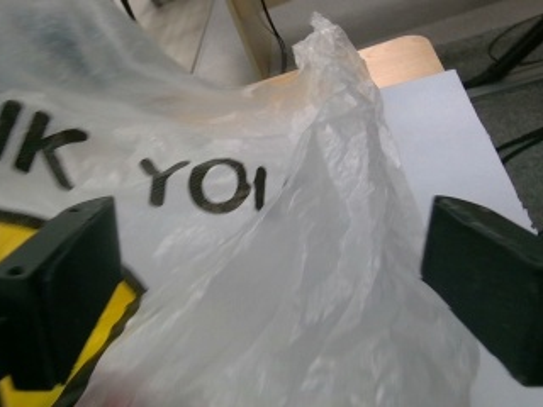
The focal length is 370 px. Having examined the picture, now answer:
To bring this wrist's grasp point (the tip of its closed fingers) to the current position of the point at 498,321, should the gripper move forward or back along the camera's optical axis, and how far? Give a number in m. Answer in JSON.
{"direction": "back", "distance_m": 0.036}

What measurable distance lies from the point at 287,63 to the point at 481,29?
735 millimetres

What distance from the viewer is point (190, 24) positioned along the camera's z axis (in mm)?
2396

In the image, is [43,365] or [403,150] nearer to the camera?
[43,365]

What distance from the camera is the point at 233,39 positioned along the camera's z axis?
202.5 centimetres

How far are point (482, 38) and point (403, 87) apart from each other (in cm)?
131.8

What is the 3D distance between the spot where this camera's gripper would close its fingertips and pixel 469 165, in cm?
18.7

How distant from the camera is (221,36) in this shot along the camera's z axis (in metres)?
2.111

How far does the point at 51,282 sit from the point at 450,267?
0.281 ft

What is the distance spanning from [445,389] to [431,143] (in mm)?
163

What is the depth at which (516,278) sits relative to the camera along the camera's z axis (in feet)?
0.234

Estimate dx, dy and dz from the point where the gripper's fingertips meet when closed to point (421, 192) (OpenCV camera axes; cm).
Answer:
(9.5, -1.4, 13.4)

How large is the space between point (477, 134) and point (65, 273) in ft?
0.888

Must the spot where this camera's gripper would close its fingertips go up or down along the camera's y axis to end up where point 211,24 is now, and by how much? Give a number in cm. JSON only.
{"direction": "up", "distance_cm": 112.2}

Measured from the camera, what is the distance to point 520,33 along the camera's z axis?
1305 millimetres

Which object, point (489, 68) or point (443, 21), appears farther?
point (443, 21)

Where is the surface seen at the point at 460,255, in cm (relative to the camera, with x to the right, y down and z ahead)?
(4.3, 1.2, 8.6)

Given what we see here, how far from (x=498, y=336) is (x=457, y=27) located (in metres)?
1.673

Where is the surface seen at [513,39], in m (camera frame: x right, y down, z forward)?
(0.821, -0.559, 1.297)

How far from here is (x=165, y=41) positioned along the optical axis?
93.68 inches

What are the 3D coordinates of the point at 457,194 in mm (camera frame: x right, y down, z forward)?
(116, -6, 237)

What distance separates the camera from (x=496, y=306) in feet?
0.251

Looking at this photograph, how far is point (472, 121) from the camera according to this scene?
0.270 metres

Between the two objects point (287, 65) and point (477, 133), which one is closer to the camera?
point (477, 133)

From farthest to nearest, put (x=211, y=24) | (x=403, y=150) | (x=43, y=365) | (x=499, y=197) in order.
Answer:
(x=211, y=24) > (x=403, y=150) > (x=499, y=197) > (x=43, y=365)

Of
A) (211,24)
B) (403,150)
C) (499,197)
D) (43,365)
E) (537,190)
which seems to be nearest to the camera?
(43,365)

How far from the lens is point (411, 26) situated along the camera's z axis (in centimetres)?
155.7
